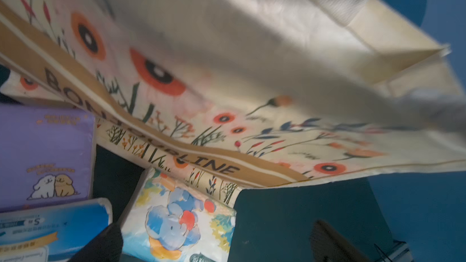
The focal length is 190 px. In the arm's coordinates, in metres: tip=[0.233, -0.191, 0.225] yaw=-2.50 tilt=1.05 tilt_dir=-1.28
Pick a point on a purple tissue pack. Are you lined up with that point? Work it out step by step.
Purple tissue pack: pixel (22, 152)
Going straight down, the gripper lands at: (148, 215)
Offset right in the picture: about -0.123 m
Offset up in the picture: about 0.049 m
Picture right, in the arm's axes = (cos(yaw), sin(yaw)) = (cos(-2.50), sin(-2.50)) = (-0.801, -0.598)
Picture up, in the arm's axes = (-sin(yaw), cos(yaw)) = (0.598, -0.801)
Move = offset right * picture right + offset up * picture up = -0.123 * (-0.801, -0.598) + 0.049 * (0.598, -0.801) = (0.128, 0.034) m
Goal = tip + move = (0.233, -0.191) + (0.128, 0.034) = (0.361, -0.157) m
Distance to move = sqrt(0.128^2 + 0.034^2) = 0.132 m
Lined up (within 0.02 m)? 0.132 >= 0.02, so no
